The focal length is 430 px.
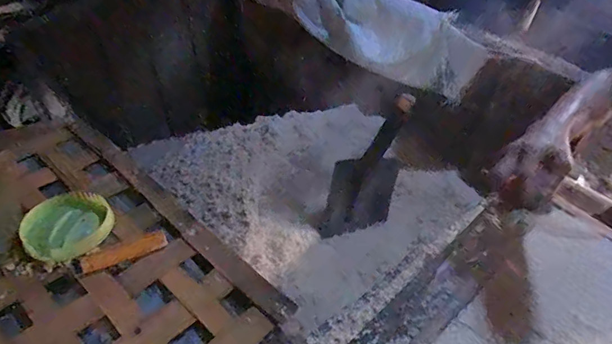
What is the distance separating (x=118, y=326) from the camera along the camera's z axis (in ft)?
1.614

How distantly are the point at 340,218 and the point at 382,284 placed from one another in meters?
0.383

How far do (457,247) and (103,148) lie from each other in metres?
0.618

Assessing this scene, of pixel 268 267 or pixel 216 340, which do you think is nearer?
pixel 216 340

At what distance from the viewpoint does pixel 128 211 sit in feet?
2.098

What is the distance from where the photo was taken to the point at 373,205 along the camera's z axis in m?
1.208

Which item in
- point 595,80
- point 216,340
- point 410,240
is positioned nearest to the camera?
point 216,340

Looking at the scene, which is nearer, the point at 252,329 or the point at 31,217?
the point at 252,329

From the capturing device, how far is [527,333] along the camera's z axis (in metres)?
0.555

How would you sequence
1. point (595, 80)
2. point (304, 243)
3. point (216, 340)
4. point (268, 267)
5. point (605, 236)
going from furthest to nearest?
point (304, 243), point (268, 267), point (595, 80), point (605, 236), point (216, 340)

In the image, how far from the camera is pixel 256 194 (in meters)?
1.080

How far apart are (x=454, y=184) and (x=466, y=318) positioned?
0.752 metres

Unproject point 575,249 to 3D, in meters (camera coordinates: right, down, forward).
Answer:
(0.398, 0.114, 0.636)

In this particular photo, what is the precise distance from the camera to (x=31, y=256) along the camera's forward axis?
53.6cm

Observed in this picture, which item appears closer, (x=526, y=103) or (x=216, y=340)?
(x=216, y=340)

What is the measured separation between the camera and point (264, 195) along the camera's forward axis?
1096 millimetres

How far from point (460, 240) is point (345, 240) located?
0.490 m

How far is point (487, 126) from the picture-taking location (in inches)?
48.01

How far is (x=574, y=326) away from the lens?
1.850 feet

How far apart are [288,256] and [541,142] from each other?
615mm

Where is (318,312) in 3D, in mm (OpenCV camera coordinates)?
(27, 314, 957)

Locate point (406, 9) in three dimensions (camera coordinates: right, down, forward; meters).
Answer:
(0.300, -0.484, 1.277)

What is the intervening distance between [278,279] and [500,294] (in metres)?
0.507
